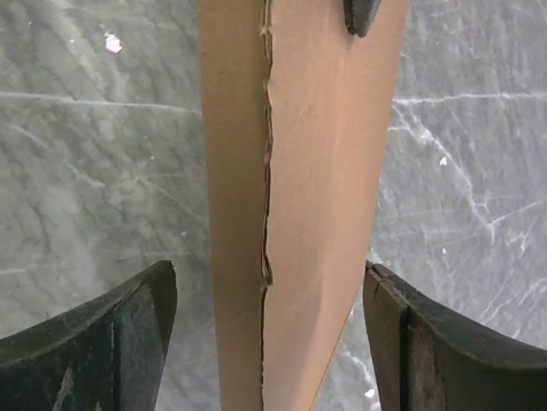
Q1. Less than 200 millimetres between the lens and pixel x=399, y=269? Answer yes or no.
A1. No.

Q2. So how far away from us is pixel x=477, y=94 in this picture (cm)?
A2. I'd estimate 38.4 centimetres.

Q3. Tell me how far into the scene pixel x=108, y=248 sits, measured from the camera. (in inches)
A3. 8.7 inches or so.

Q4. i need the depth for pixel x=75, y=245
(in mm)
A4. Estimated at 213 millimetres.

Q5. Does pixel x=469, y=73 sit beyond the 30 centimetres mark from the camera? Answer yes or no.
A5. Yes.

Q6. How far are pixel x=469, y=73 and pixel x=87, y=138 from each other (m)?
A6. ~0.309 metres

